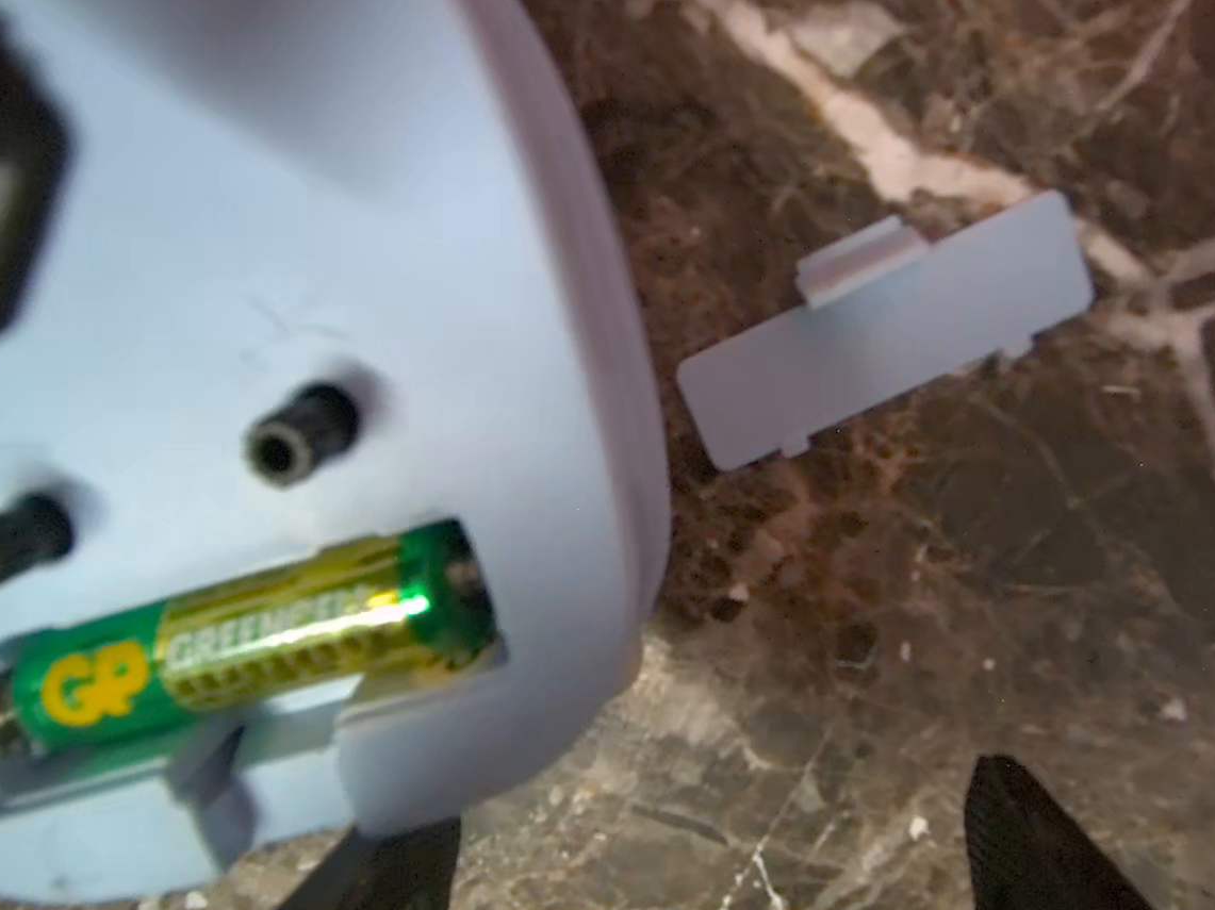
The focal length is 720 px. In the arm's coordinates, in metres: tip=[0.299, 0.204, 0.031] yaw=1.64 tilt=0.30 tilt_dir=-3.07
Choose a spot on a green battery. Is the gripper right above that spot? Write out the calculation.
Green battery: pixel (378, 607)
Where the gripper would land: (711, 702)
Error right in the picture ~ -0.032 m
Error up in the picture ~ 0.035 m
Picture right, in the arm's axes = (cos(yaw), sin(yaw)) = (cos(1.64), sin(1.64)) = (-0.069, 0.998)
Picture up, in the arm's axes = (-sin(yaw), cos(yaw)) = (-0.998, -0.069)
Move = error right * picture right + error up * picture up = -0.032 * (-0.069, 0.998) + 0.035 * (-0.998, -0.069) = (-0.033, -0.034) m
Goal = tip + move = (0.299, 0.204) + (-0.033, -0.034) = (0.266, 0.170) m
Length of the move = sqrt((-0.033)**2 + (-0.034)**2) = 0.047 m
Lined up (within 0.02 m)? 0.047 >= 0.02, so no
